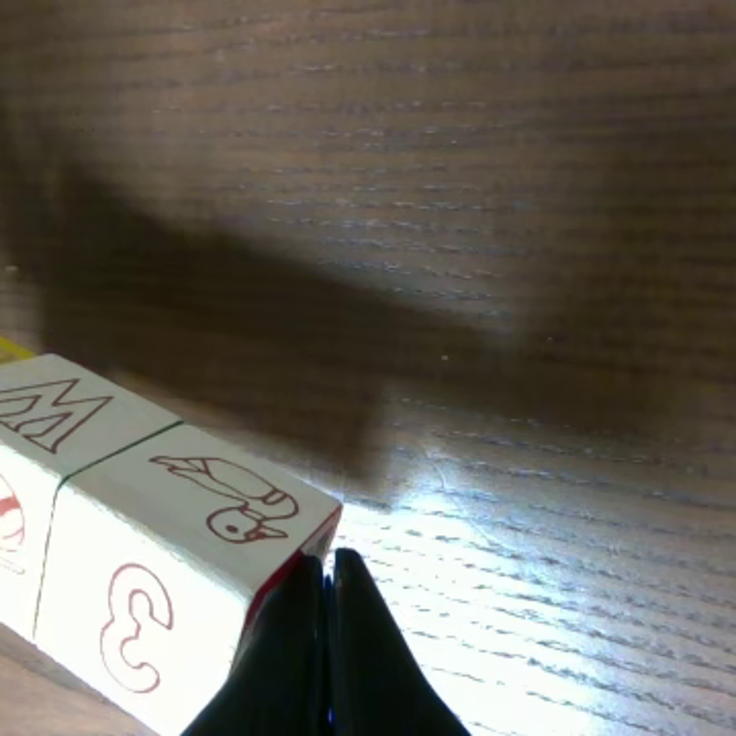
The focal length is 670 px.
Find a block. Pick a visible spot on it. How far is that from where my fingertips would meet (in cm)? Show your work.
Where the fingertips would meet: at (307, 609), depth ≈ 9.5 cm
Block: at (185, 524), depth ≈ 8.5 cm
Forward = object depth - fingertip depth = 8.5 - 9.5 = -1.0 cm
Right of the fingertips ≈ -1.6 cm
Down from the fingertips ≈ -1.4 cm
Distance = √(forward² + right² + down²) = √((-1.0)² + (-1.6)² + (-1.4)²) = 2.3 cm
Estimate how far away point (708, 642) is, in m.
0.114
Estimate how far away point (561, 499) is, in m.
0.120
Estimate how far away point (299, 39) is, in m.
0.129
